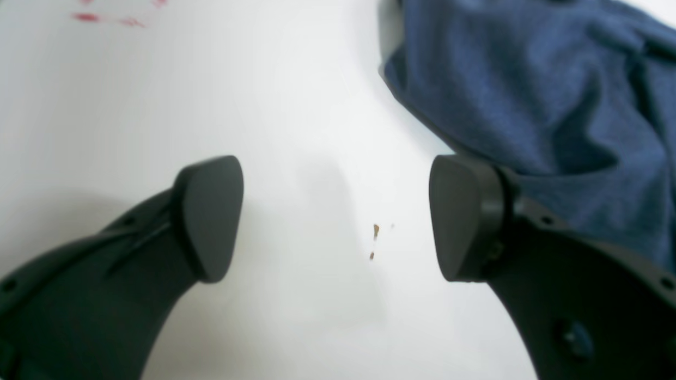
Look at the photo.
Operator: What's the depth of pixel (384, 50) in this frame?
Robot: Roughly 25.0 cm from the viewpoint.
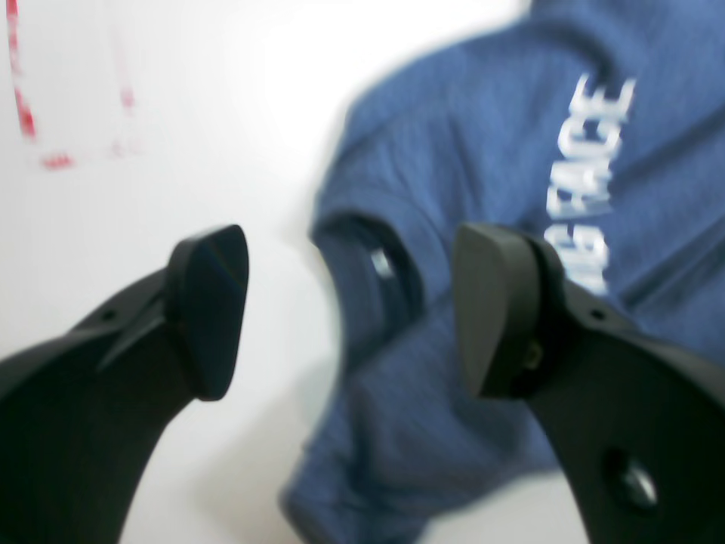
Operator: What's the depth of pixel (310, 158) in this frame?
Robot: Roughly 29.2 cm from the viewpoint.
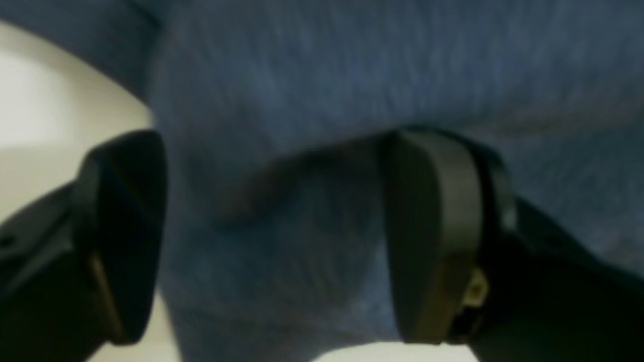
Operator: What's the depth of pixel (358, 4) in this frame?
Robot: Roughly 10.9 cm from the viewpoint.
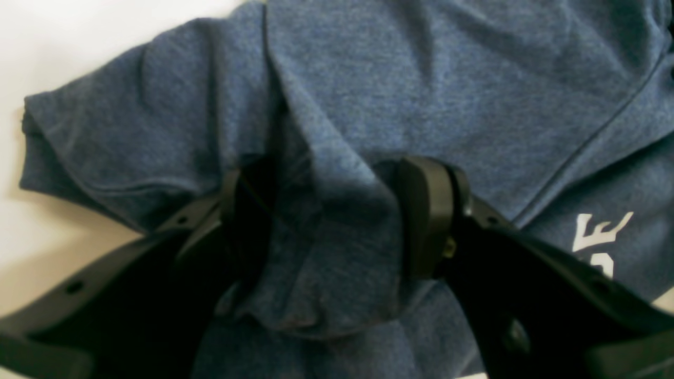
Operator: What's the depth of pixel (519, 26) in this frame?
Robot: Roughly 10.5 cm from the viewpoint.
